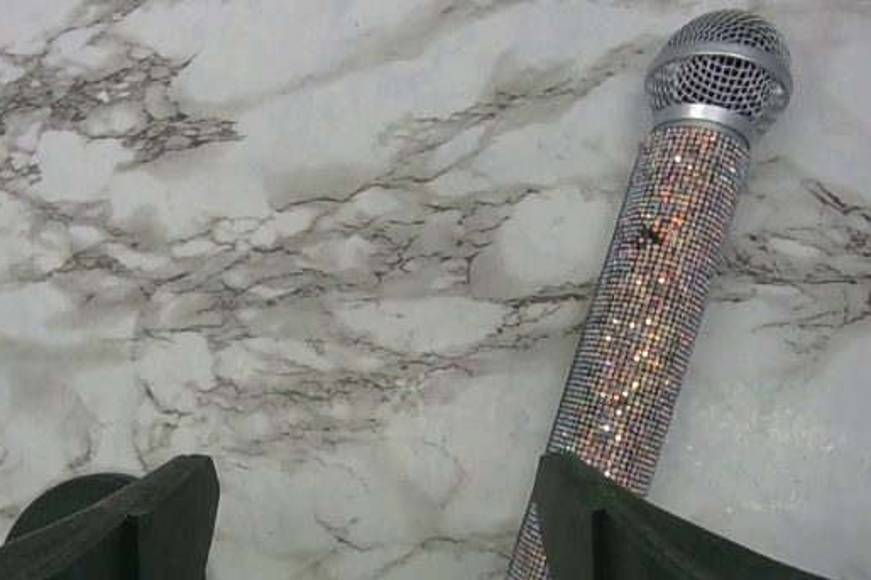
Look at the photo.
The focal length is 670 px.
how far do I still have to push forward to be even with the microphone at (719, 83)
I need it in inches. Roughly 5.7 in.
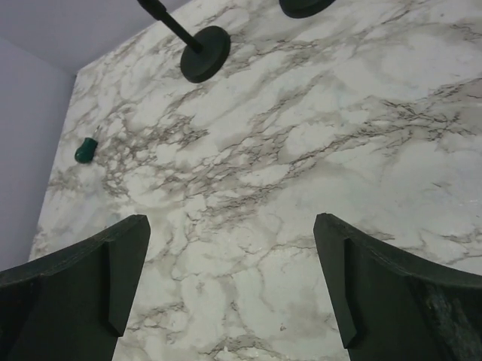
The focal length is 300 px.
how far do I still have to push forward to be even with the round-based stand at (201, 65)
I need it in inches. Roughly 16.1 in.
